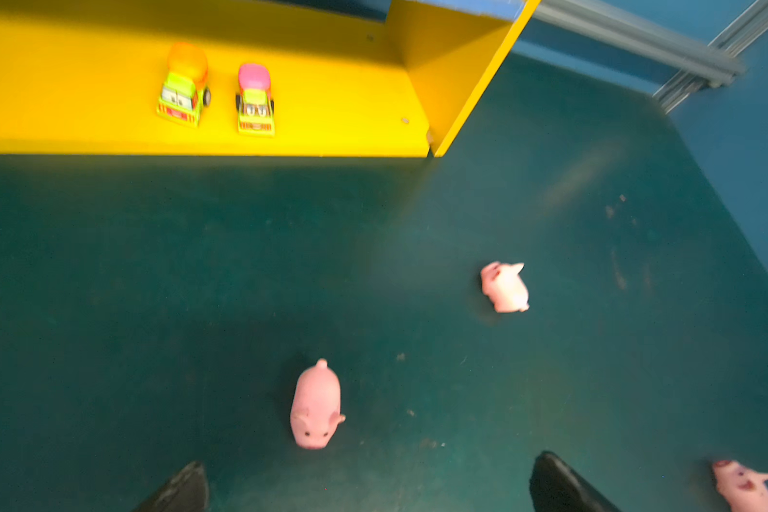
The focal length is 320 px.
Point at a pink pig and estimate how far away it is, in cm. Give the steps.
Location: (316, 406)
Edges: (291, 407), (340, 401)
Size in pixels = sqrt((340 - 291)**2 + (407 - 401)**2) = 49 px
Physical size ~ 3.0 cm
Depth = focal length * physical size / size in pixels = 320 * 3.0 / 49 = 19.6 cm
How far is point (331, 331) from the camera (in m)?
0.243
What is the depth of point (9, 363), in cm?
17.9
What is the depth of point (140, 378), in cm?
19.5
